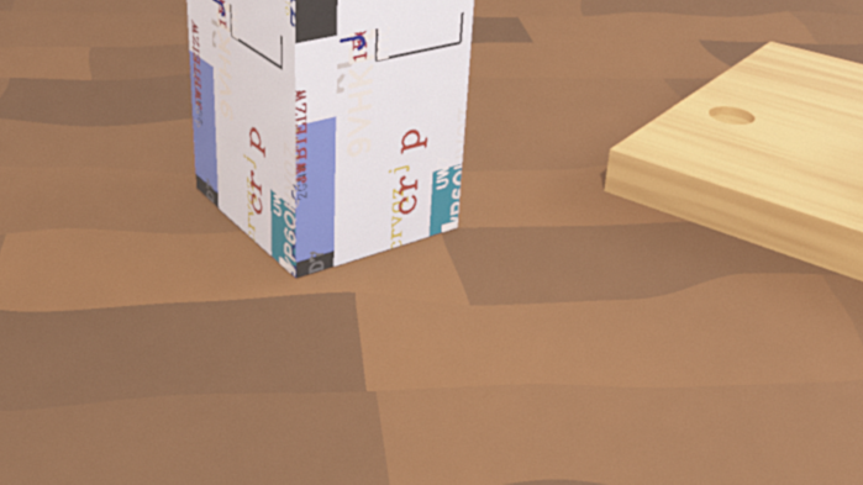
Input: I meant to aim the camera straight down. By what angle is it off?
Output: 60 deg.
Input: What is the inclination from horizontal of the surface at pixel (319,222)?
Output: 90 deg.
